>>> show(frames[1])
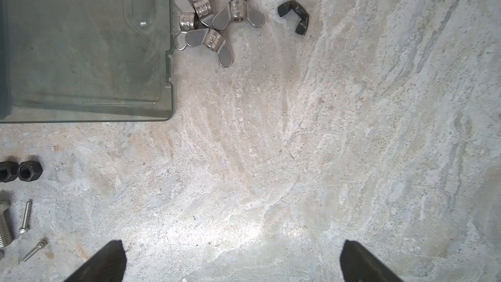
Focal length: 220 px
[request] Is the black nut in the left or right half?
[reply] left
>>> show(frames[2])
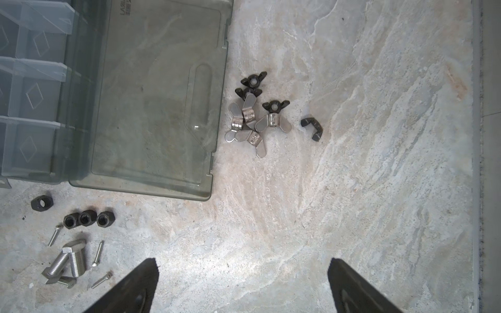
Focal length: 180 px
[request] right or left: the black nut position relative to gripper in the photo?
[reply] left
